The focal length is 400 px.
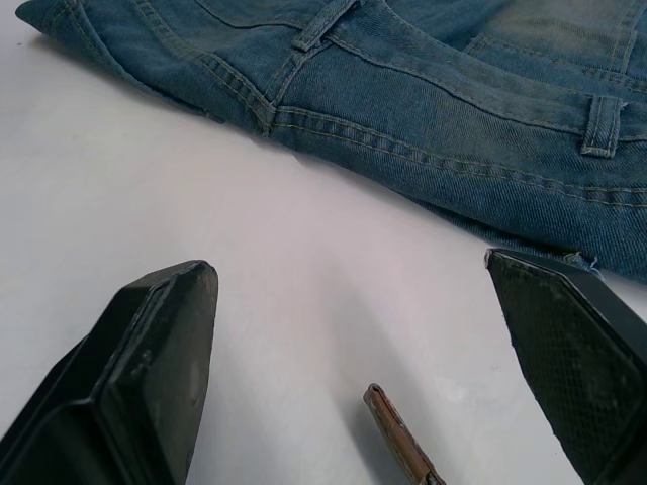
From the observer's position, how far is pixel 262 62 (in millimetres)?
218

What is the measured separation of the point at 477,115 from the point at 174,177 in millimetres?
157

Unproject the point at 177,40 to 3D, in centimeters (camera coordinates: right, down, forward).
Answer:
(-9.6, -13.0, 26.0)

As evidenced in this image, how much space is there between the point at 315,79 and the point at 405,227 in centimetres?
9.3

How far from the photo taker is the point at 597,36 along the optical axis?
0.830 ft

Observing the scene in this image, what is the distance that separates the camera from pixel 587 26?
0.260 metres

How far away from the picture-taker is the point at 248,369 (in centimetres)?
14.5

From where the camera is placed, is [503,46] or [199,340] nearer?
[199,340]

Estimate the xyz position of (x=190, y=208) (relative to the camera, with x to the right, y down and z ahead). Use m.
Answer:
(-0.064, -0.014, 0.192)

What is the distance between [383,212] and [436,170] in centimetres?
3.2

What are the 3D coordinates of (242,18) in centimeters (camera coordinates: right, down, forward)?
(-5.5, -15.0, 26.9)

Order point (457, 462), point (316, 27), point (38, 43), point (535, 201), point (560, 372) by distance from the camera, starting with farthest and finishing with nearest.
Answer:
point (38, 43), point (316, 27), point (535, 201), point (457, 462), point (560, 372)

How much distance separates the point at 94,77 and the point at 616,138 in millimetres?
299

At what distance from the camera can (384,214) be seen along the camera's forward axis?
186mm

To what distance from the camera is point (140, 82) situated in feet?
0.784

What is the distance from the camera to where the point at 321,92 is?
20.6cm

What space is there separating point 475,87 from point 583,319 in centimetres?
17.7

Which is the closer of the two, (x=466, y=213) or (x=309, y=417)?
(x=309, y=417)

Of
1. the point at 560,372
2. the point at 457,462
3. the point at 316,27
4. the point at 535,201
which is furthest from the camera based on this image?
the point at 316,27

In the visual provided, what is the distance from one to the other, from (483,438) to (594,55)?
24.3 cm

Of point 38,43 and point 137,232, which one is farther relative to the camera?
point 38,43

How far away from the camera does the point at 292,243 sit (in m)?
0.178

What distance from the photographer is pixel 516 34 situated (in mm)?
256
